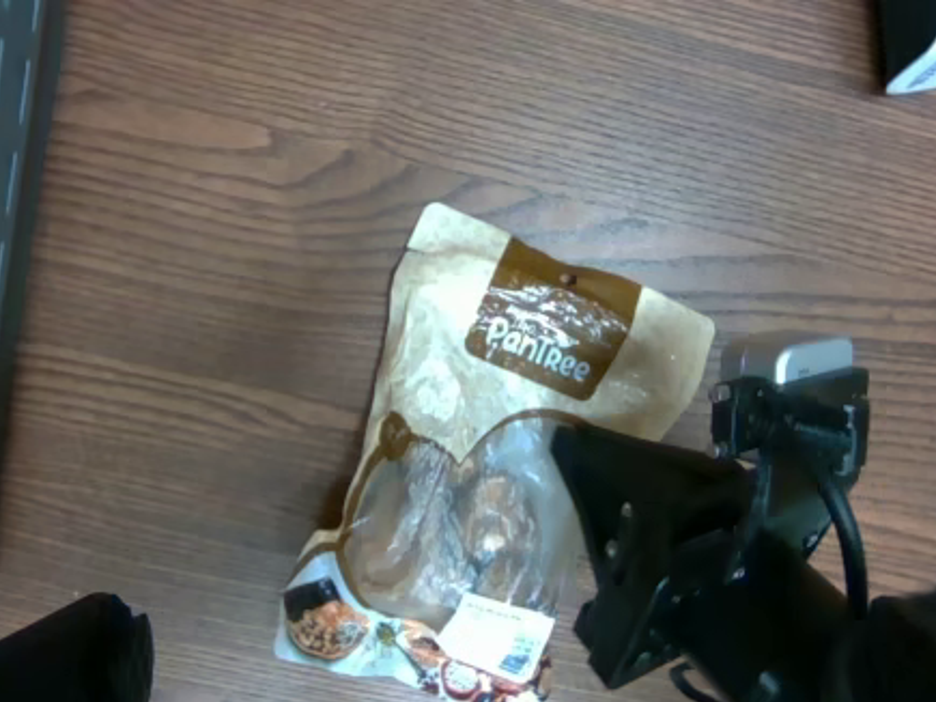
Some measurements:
Query: Please say distance from gripper finger tip until the brown snack pouch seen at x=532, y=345.
Result: The gap is 25.7 cm.
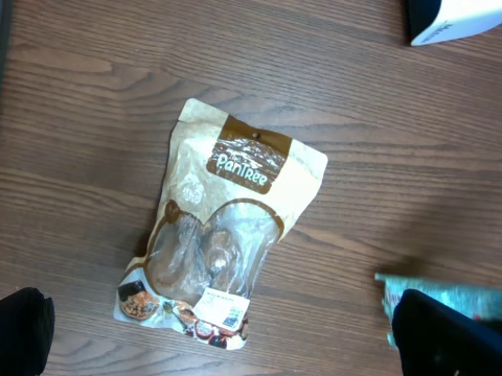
Query: Please say distance from gripper finger tip until the white label seen at x=221, y=308.
Result: The gap is 24.7 cm.
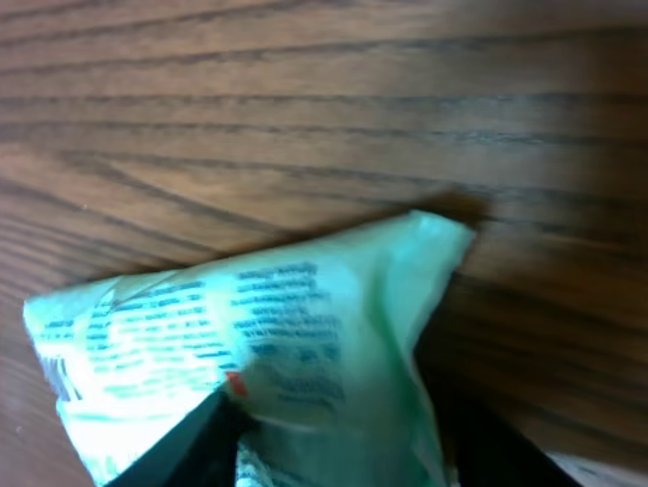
Query: Please say distance from gripper finger tip until the barcode seen at x=52, y=364.
Result: The gap is 8.2 cm.
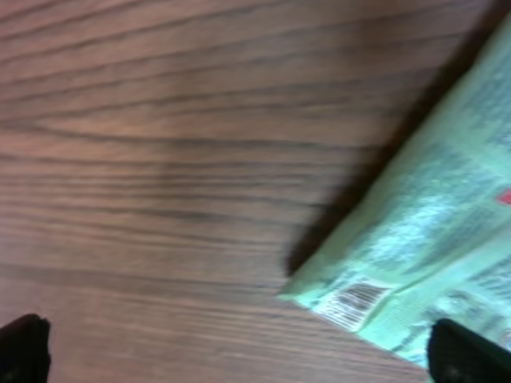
Query: Please say distance from gripper finger tip until the teal packet.
Result: The gap is 7.5 cm.
